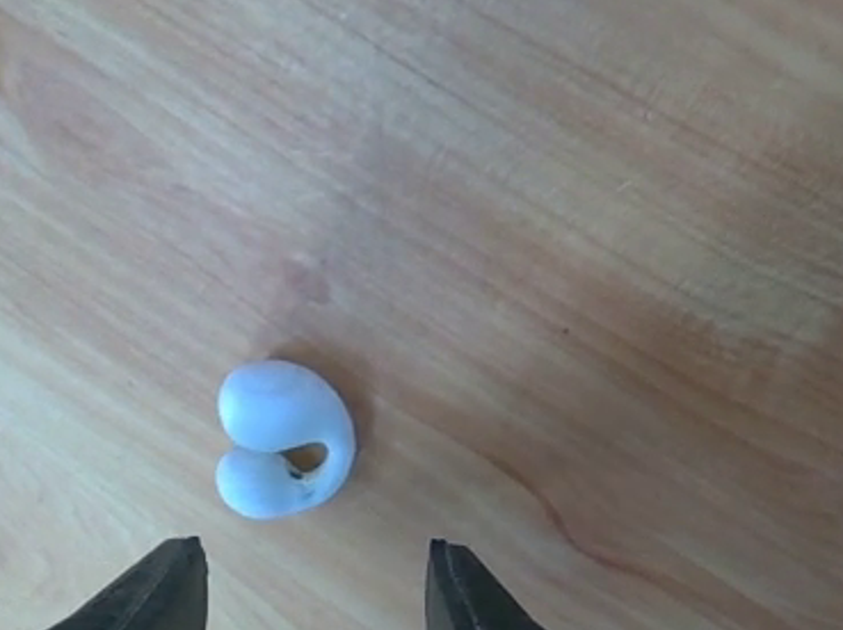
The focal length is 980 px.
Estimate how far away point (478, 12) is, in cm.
13.0
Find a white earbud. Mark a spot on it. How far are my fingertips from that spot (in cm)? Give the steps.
Where the fingertips would meet: pixel (302, 565), depth ≈ 14.9 cm
White earbud: pixel (282, 407), depth ≈ 15.4 cm
Forward = object depth - fingertip depth = 15.4 - 14.9 = 0.5 cm
Right of the fingertips ≈ -0.3 cm
Down from the fingertips ≈ -2.4 cm
Total distance = sqrt(forward^2 + right^2 + down^2) = sqrt(0.5^2 + (-0.3)^2 + (-2.4)^2) = 2.5 cm
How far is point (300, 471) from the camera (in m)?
0.17
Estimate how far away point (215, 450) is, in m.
0.18
